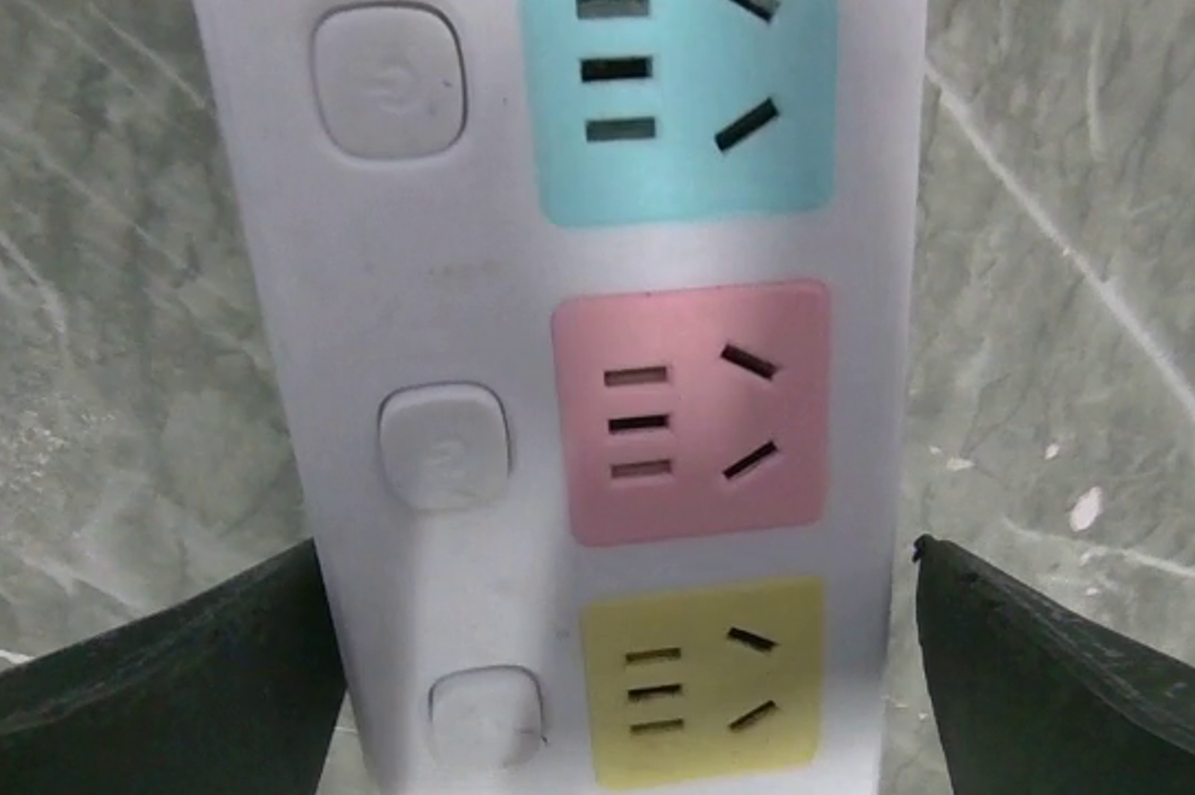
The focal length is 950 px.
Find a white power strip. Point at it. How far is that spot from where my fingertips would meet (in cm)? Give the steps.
Where the fingertips would meet: pixel (637, 552), depth ≈ 14.9 cm
White power strip: pixel (572, 104), depth ≈ 10.1 cm
Ahead = object depth - fingertip depth = 10.1 - 14.9 = -4.8 cm
Right of the fingertips ≈ -0.5 cm
Down from the fingertips ≈ -5.3 cm
Straight-line distance = √(ahead² + right² + down²) = √((-4.8)² + (-0.5)² + (-5.3)²) = 7.2 cm
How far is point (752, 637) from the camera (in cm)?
13.3
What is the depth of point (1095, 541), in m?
0.18
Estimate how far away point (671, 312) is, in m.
0.11
